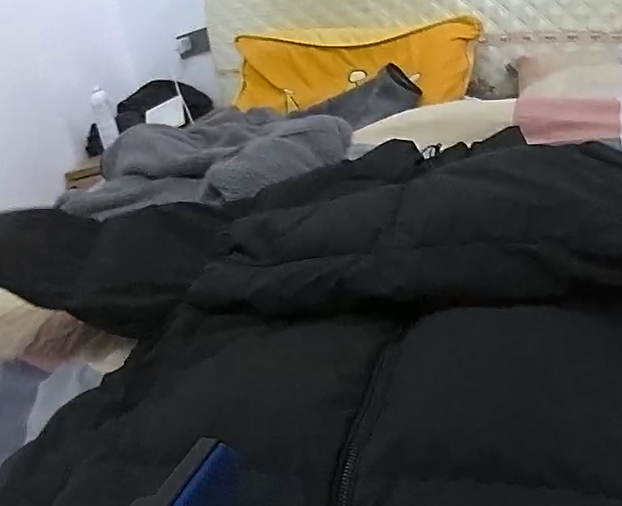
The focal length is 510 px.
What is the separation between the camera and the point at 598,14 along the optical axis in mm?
951

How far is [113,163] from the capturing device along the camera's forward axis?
3.224 ft

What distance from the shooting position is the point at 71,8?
1.438 metres

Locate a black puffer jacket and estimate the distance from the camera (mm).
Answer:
[488, 406], 237 mm

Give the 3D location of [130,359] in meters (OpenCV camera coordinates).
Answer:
(-0.174, 0.094, 0.449)

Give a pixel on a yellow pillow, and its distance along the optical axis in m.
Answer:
[357,65], 1.137 m

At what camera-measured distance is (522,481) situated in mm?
193

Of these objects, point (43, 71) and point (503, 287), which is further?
point (43, 71)

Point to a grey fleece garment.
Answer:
(232, 152)

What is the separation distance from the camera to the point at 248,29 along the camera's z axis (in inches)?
52.82

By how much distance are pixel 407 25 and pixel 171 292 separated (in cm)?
94.6

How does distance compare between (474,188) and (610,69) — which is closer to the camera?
(474,188)

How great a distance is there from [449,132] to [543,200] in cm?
47.0

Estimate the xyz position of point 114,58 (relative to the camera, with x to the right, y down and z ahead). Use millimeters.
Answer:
(-746, -694, 1650)

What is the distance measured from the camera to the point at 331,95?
1166 millimetres

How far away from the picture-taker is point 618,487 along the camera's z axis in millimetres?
179

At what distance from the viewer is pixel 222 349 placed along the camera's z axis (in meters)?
0.385

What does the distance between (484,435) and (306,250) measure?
245mm

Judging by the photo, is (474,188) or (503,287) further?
(474,188)

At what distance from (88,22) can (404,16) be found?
1.103 metres
